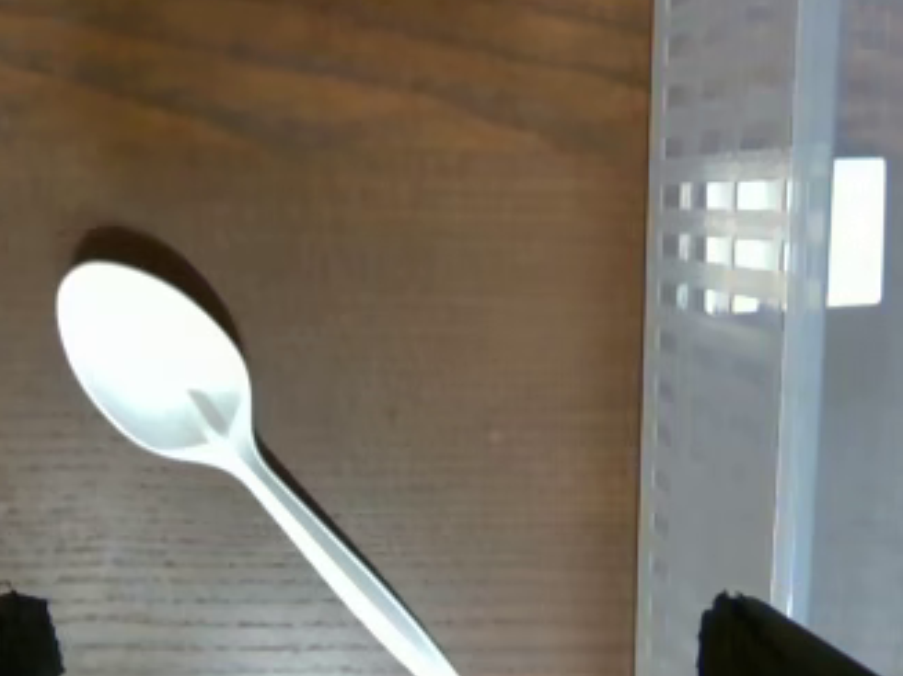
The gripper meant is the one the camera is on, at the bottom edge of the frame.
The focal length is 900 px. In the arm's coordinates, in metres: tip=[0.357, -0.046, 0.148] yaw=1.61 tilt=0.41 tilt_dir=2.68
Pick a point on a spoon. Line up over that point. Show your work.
Spoon: at (156, 362)
Where the gripper would land: (251, 395)
Gap right in the image ≈ -0.026 m
Gap up in the image ≈ 0.010 m
Image right, in the arm's axes = (cos(yaw), sin(yaw)) = (cos(1.61), sin(1.61)) = (-0.039, 0.999)
Image up, in the arm's axes = (-sin(yaw), cos(yaw)) = (-0.999, -0.039)
Move = gap right × image right + gap up × image up = -0.026 × (-0.039, 0.999) + 0.010 × (-0.999, -0.039) = (-0.009, -0.026) m
Target = tip + move = (0.357, -0.046) + (-0.009, -0.026) = (0.348, -0.072) m
Distance to move = √((-0.009)² + (-0.026)²) = 0.028 m
Lined up to begin with (within 0.02 m)? 0.028 ≥ 0.02, so no
